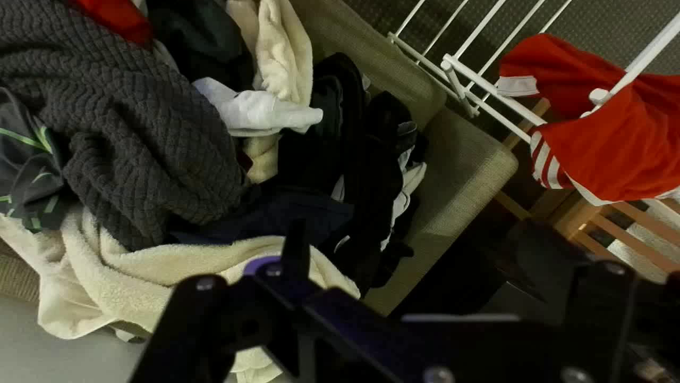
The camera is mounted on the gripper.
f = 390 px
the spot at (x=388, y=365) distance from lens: 7.2 centimetres
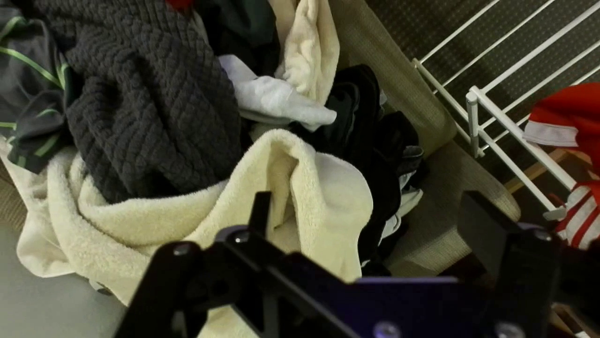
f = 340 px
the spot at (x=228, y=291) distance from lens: 11.5 centimetres
